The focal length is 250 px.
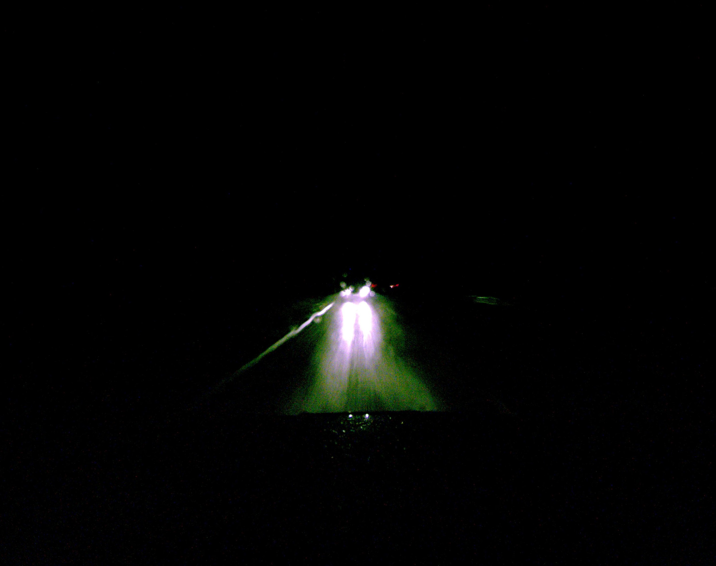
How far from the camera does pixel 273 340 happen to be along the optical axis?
678cm

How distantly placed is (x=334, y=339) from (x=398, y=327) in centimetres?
270

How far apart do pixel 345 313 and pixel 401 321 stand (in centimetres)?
425

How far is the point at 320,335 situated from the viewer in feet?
27.6

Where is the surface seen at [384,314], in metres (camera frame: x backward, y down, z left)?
(-13.13, 1.51, -1.33)

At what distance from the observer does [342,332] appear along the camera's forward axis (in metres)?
8.69

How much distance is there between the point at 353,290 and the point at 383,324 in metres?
14.4

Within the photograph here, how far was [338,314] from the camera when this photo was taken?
1391 cm

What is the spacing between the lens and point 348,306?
17.7 m

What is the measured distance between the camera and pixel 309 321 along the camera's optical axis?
35.0 ft

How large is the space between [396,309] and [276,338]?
9373 millimetres

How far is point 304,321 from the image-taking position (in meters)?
10.3

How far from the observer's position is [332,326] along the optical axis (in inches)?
391

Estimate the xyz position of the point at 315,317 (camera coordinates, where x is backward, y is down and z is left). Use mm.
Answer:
(-11945, 1506, 2067)

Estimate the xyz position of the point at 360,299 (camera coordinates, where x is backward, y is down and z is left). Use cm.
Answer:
(-2461, 139, -6)

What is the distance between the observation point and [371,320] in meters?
11.2
